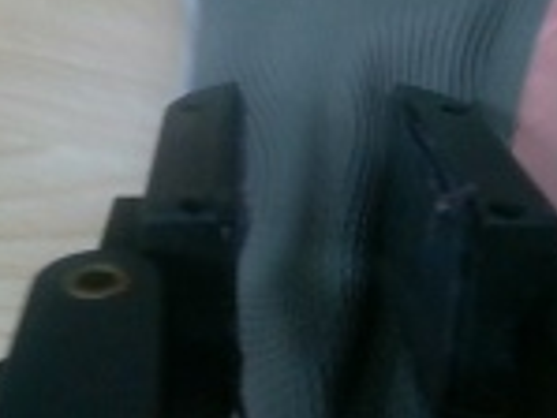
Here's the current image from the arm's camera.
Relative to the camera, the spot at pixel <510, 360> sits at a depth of 8.0 centimeters.
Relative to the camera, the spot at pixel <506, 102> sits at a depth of 13.3 centimeters.
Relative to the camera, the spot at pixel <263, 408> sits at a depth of 11.3 centimeters.
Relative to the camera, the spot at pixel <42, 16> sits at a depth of 17.8 centimeters.
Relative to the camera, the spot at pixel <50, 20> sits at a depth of 17.7 centimeters.
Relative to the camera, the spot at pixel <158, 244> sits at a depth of 7.6 centimeters.
